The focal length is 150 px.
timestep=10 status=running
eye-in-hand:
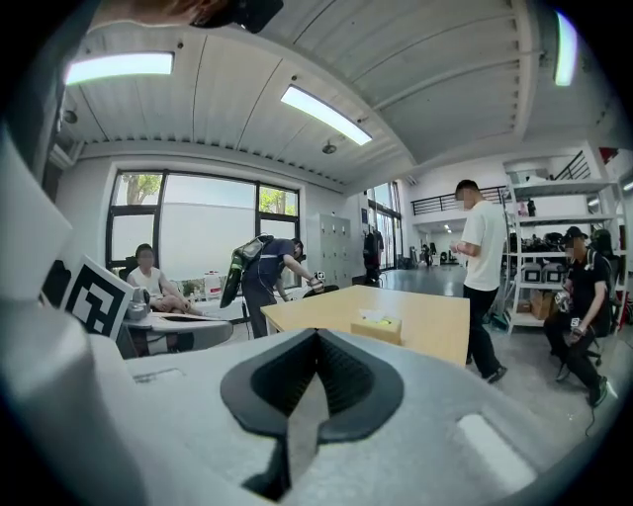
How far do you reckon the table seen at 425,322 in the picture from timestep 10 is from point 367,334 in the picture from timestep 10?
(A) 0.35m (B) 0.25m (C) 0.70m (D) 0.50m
A
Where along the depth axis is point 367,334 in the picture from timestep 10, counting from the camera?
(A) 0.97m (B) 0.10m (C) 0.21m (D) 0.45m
D
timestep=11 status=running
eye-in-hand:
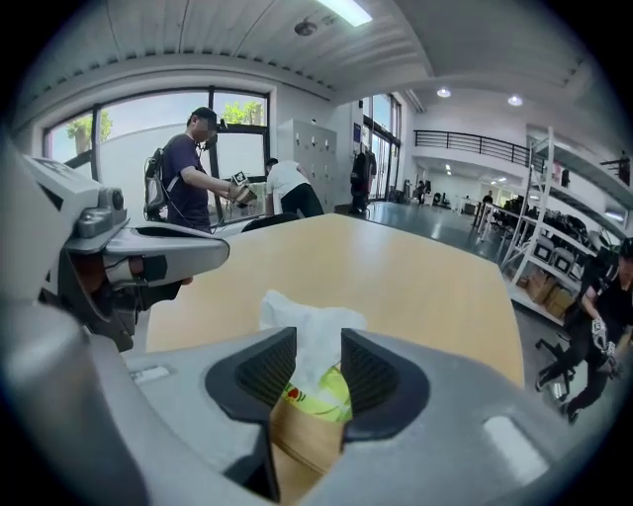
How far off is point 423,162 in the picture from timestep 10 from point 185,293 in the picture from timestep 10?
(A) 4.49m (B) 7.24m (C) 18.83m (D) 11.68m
A
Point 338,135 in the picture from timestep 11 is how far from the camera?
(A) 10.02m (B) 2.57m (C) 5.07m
B
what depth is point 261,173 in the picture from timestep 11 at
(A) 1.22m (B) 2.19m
B
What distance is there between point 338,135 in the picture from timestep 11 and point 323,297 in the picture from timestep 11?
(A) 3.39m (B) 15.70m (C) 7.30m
A
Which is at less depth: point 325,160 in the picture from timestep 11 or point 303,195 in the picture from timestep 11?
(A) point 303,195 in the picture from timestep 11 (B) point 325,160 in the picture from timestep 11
A
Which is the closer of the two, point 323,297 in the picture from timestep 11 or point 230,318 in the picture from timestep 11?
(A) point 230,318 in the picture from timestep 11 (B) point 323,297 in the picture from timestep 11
A
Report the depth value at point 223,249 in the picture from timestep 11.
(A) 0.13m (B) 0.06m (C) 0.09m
A
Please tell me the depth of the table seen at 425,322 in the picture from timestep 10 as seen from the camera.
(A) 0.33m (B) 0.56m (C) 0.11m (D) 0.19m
B
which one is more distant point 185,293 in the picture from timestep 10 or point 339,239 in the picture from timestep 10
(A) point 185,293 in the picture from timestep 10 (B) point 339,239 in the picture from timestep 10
B
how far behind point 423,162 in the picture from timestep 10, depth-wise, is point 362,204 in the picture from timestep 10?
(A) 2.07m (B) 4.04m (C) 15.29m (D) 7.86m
A
